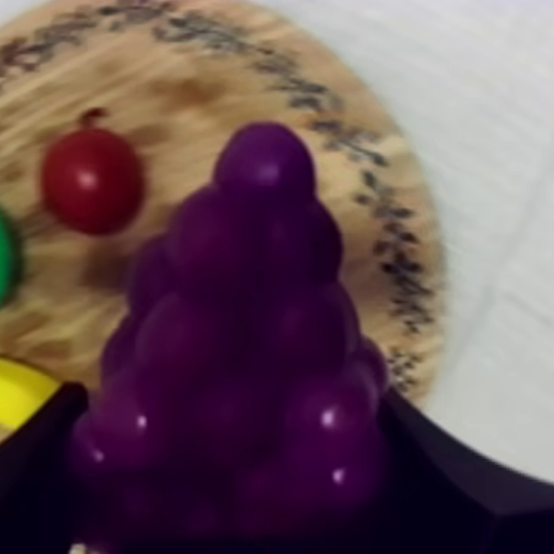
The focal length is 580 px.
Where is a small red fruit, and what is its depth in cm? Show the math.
Pixel: (89, 168)
Opposite edges: (57, 141), (131, 219)
Size in pixels = √((131 − 57)² + (219 − 141)²) = 108 px
Actual size ≈ 4.9 cm
Distance = focal length × actual size / size in pixels = 580 × 4.9 / 108 = 26.3 cm
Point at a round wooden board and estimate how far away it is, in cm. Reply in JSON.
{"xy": [198, 66], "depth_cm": 27.3}
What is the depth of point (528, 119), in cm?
25.3
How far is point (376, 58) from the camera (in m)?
0.263
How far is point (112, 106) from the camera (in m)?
0.287
